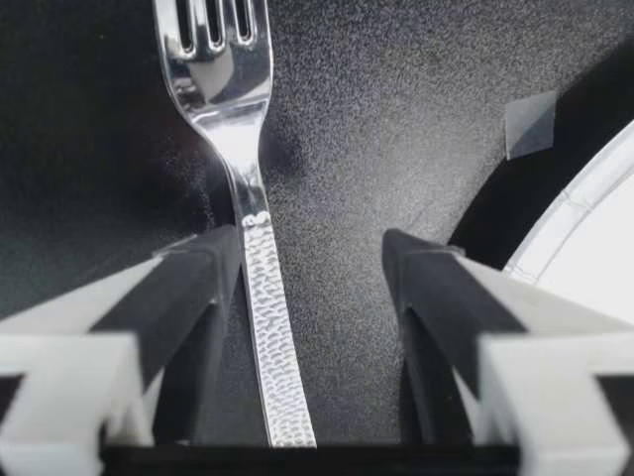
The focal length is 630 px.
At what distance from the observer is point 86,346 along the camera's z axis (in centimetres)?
6.7

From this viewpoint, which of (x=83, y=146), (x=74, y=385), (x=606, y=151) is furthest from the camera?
(x=606, y=151)

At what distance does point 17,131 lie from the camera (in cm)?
14.0

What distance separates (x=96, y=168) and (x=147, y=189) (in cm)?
1.3

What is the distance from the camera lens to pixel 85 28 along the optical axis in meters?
0.135

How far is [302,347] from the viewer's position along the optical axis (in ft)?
0.652

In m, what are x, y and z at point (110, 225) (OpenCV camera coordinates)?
(-0.051, -0.005, 0.157)

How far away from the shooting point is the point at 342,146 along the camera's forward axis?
17.1 centimetres

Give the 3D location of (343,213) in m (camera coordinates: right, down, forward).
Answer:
(0.008, -0.010, 0.181)

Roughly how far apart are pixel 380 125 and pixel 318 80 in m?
0.023

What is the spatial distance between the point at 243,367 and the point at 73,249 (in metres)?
0.064

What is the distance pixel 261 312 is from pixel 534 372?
0.391ft

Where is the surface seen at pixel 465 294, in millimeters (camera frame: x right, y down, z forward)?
(20, 6, 84)

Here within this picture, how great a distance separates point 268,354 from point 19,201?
0.081 m

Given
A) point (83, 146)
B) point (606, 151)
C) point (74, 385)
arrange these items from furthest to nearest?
point (606, 151) → point (83, 146) → point (74, 385)

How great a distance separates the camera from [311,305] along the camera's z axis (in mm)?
193

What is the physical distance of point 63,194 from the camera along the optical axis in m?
0.150

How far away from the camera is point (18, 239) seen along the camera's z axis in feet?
0.494

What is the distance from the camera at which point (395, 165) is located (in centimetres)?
18.0

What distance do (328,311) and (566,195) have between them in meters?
0.078

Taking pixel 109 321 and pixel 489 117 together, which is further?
pixel 489 117

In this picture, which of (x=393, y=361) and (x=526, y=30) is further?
(x=393, y=361)
